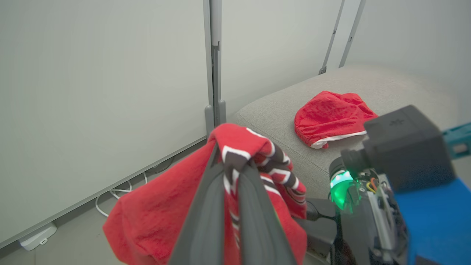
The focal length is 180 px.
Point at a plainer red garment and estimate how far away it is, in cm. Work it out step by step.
Location: (331, 118)
Edges: (295, 130), (365, 104)
Size in the image = sqrt((365 - 295)^2 + (130 - 104)^2) = 75 px
Real size: about 17.9 cm
Depth = focal length * real size / size in the image = 180 * 17.9 / 75 = 43.0 cm
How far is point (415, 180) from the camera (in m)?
0.081
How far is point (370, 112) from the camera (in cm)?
42.0
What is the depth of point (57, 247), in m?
0.526
